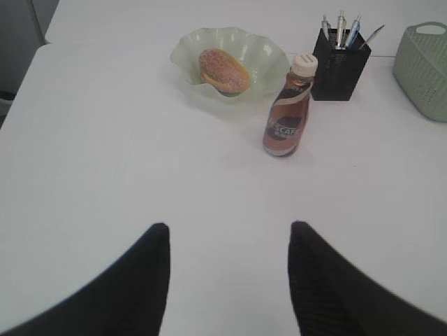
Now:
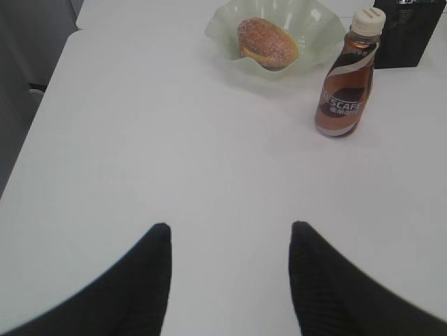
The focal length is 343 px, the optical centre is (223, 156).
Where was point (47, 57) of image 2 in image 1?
[5, 63]
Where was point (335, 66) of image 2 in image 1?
[279, 98]
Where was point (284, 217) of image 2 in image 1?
[232, 223]
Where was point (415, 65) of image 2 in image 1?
[347, 99]
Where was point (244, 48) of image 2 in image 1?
[204, 74]
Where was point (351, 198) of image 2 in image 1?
[289, 209]
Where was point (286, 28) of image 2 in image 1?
[241, 59]
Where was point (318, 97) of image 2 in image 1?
[265, 122]
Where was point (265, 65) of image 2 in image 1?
[222, 91]
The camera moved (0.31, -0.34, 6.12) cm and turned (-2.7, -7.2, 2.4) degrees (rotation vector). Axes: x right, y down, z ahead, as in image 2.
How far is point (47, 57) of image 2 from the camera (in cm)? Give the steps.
In image 1: (5, 63)
Lens distortion: small
Without the rotation = (5, 63) rotated by (2.7, 7.2, -2.4) degrees = (55, 60)
Disparity in x = 55 - 47 = 8 px, too small to triangulate
Depth by eye ≈ 132.7 cm
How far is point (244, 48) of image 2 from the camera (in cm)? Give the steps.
In image 1: (204, 74)
Lens distortion: small
Without the rotation = (204, 74) rotated by (2.7, 7.2, -2.4) degrees = (243, 57)
Disparity in y = 57 - 48 = 9 px, too small to triangulate
Depth by eye ≈ 54.4 cm
